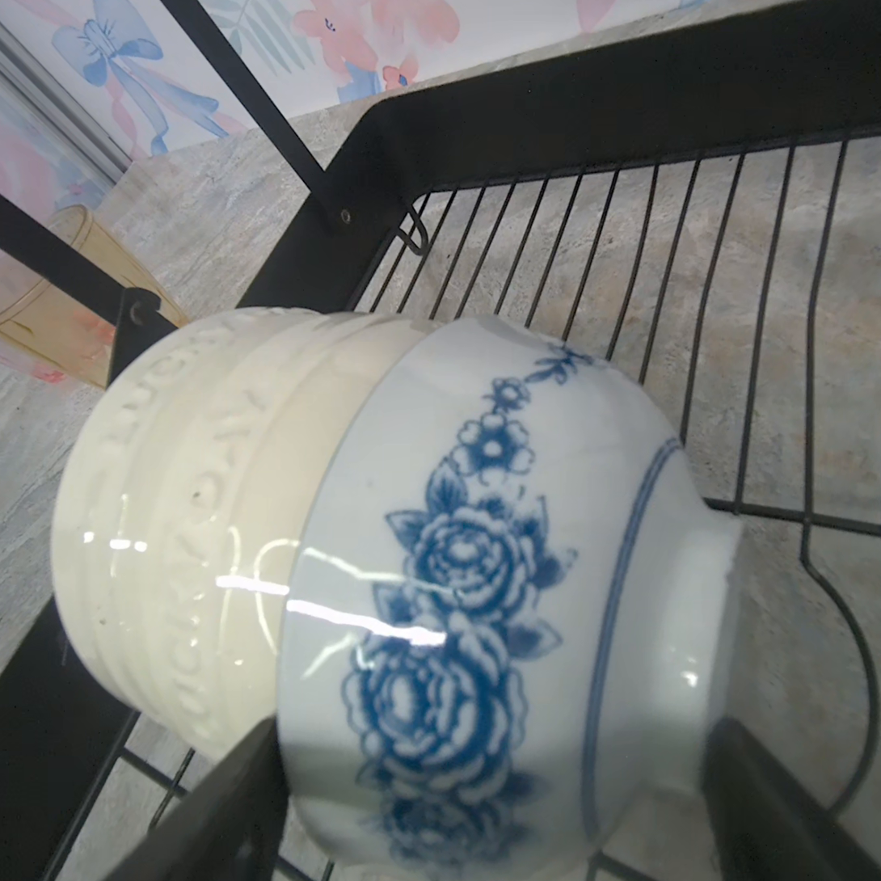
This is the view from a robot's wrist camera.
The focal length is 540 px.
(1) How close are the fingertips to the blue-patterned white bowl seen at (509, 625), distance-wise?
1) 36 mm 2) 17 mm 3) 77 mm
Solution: 1)
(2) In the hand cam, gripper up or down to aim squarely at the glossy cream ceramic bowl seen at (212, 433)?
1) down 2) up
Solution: 2)
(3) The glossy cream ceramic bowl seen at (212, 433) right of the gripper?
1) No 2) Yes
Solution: 1)
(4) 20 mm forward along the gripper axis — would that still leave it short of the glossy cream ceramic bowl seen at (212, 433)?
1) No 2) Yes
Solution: 2)
